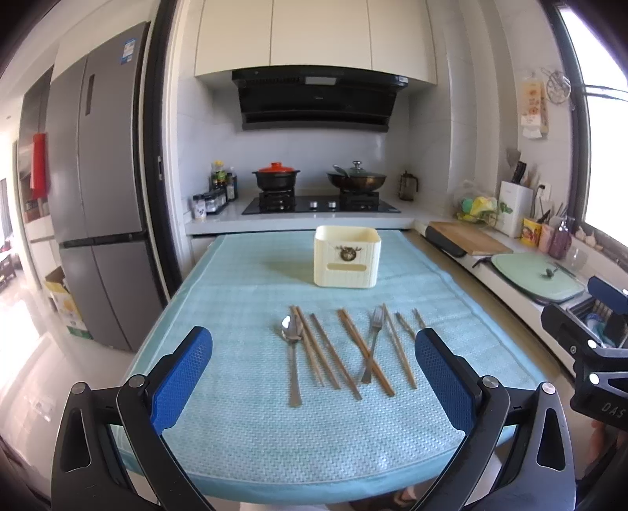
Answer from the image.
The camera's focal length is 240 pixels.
Is it the spoon at [293, 354] or the light blue mat at [243, 440] that's farther from the camera? Answer: The spoon.
Let me know the depth of the surface at [298, 333]. Answer: 17.1 in.
Is the surface at [292, 226] farther from the camera than the cream holder at [347, 256], or is it the other way around? Answer: The surface at [292, 226].
